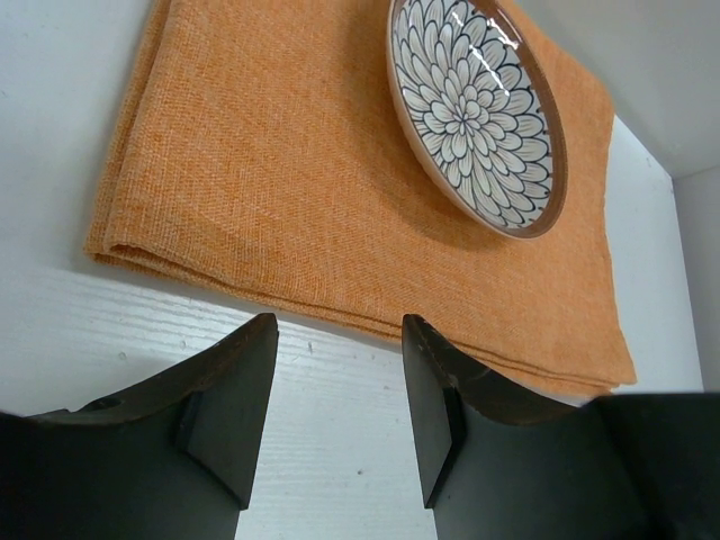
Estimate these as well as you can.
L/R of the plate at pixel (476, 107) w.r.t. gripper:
right
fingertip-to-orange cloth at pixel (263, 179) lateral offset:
left by 4.3 centimetres
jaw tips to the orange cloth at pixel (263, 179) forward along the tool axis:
9.3 centimetres
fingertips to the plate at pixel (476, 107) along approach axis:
24.8 centimetres
